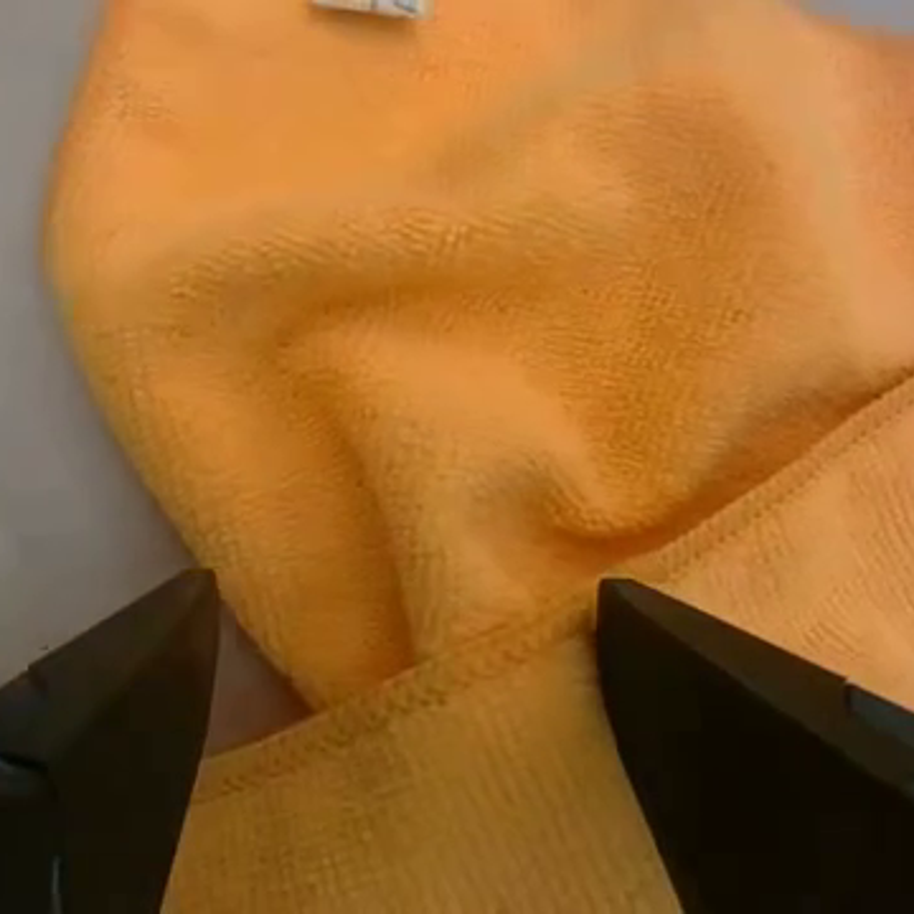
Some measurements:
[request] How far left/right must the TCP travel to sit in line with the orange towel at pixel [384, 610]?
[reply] 3 mm to the left
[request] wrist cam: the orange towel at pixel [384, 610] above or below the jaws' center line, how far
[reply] 9 mm down
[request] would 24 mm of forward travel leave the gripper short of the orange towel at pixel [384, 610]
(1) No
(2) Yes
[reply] (1)
